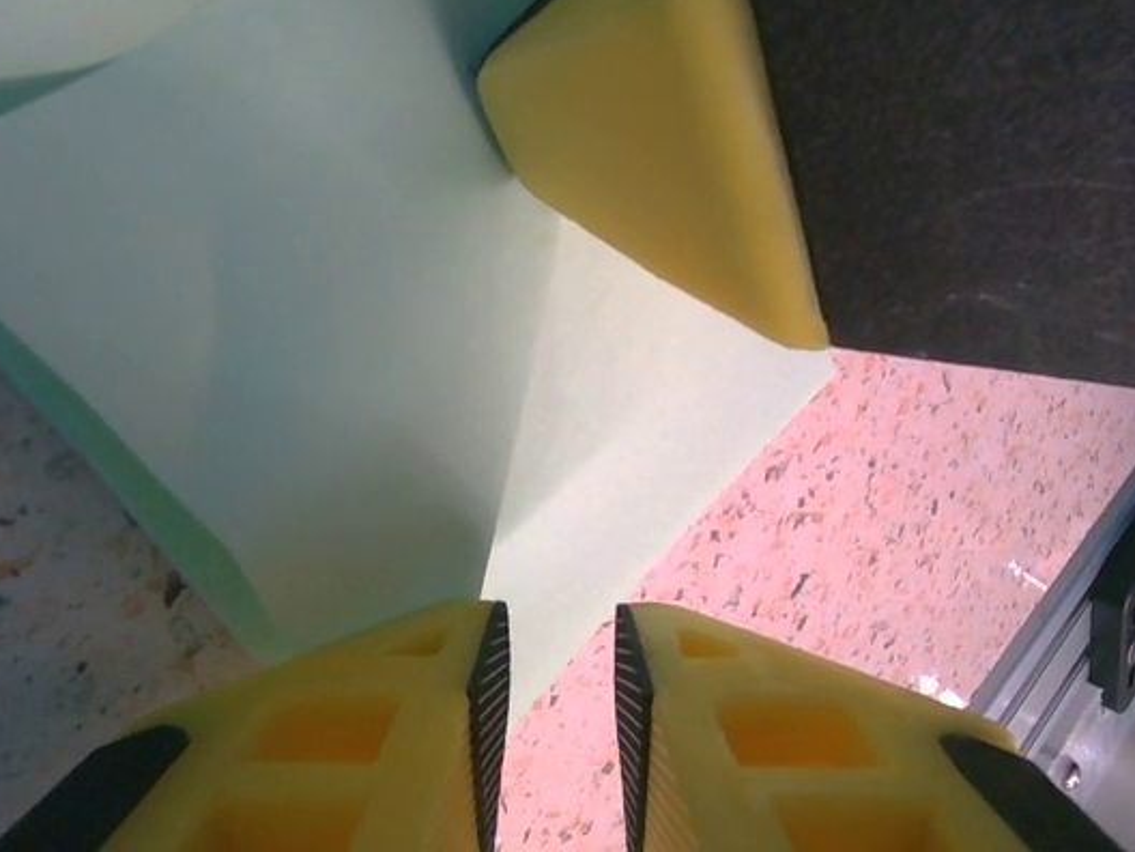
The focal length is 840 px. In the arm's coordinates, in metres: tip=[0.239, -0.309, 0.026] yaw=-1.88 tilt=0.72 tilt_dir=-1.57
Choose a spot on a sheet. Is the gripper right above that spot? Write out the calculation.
Sheet: pixel (293, 293)
Where the gripper would land: (479, 581)
Error right in the picture: about -0.020 m
Error up in the picture: about 0.041 m
Picture right, in the arm's axes = (cos(yaw), sin(yaw)) = (cos(-1.88), sin(-1.88)) = (-0.304, -0.953)
Picture up, in the arm's axes = (-sin(yaw), cos(yaw)) = (0.953, -0.304)
Move = error right * picture right + error up * picture up = -0.020 * (-0.304, -0.953) + 0.041 * (0.953, -0.304) = (0.045, 0.007) m
Goal = tip + move = (0.239, -0.309) + (0.045, 0.007) = (0.284, -0.302) m
Distance to move = sqrt(0.045^2 + 0.007^2) = 0.046 m
Lined up (within 0.02 m)? 0.046 >= 0.02, so no
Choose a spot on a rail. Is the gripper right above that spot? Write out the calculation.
Rail: pixel (1090, 592)
Where the gripper would land: (479, 581)
Error right in the picture: about 0.240 m
Error up in the picture: about -0.099 m
Picture right, in the arm's axes = (cos(yaw), sin(yaw)) = (cos(-1.88), sin(-1.88)) = (-0.304, -0.953)
Picture up, in the arm's axes = (-sin(yaw), cos(yaw)) = (0.953, -0.304)
Move = error right * picture right + error up * picture up = 0.240 * (-0.304, -0.953) + (-0.099) * (0.953, -0.304) = (-0.167, -0.199) m
Goal = tip + move = (0.239, -0.309) + (-0.167, -0.199) = (0.072, -0.508) m
Distance to move = sqrt((-0.167)^2 + (-0.199)^2) = 0.260 m
Lined up (within 0.02 m)? 0.260 >= 0.02, so no
